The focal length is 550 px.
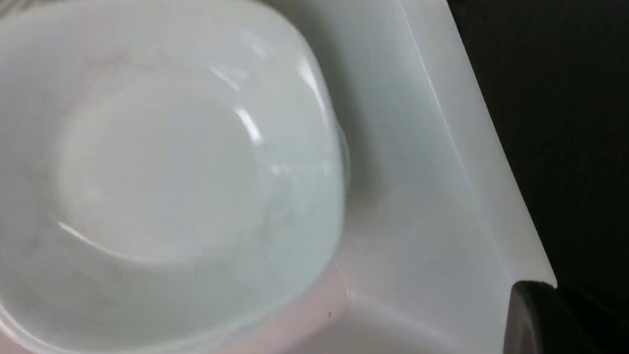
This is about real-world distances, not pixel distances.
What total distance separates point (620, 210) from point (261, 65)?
0.31 m

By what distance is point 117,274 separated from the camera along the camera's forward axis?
0.641 feet

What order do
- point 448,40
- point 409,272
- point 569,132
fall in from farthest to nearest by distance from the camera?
1. point 569,132
2. point 409,272
3. point 448,40

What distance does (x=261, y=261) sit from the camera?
20.3 centimetres

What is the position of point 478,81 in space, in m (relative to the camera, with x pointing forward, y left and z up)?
(0.352, -0.106, 0.062)

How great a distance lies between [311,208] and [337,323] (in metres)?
0.13

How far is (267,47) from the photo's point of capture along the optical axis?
0.627 feet

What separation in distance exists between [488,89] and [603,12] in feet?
0.38

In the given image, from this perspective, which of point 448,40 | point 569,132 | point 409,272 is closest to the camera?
point 448,40

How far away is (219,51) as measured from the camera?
0.636 feet

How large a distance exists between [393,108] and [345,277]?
0.14 metres

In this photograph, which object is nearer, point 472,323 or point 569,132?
point 472,323

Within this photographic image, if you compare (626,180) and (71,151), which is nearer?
(71,151)

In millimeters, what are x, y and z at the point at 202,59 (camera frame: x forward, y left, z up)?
(197, 39, 41)

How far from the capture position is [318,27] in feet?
0.69

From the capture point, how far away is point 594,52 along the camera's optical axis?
0.38 metres

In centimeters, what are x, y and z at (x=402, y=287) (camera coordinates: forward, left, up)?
(25.5, -4.1, -5.1)

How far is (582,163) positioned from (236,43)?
28.4 cm

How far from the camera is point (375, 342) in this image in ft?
0.92

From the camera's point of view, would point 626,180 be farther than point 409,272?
Yes

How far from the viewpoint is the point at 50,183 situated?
7.56 inches

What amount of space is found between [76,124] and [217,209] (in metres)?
0.06

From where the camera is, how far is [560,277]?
36.6cm
